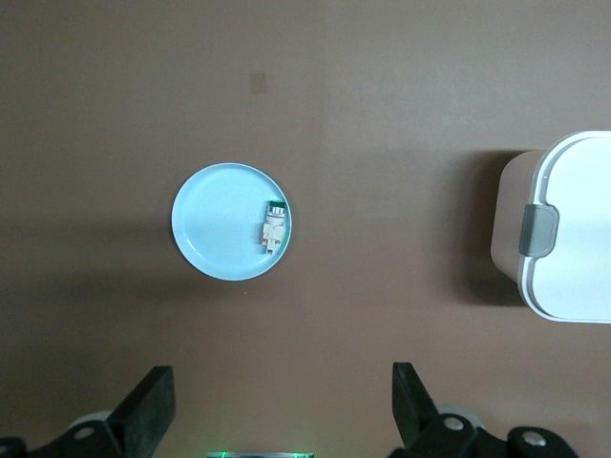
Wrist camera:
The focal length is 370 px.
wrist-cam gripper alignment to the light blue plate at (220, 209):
left by 130 mm; up by 63 mm
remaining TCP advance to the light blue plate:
425 mm
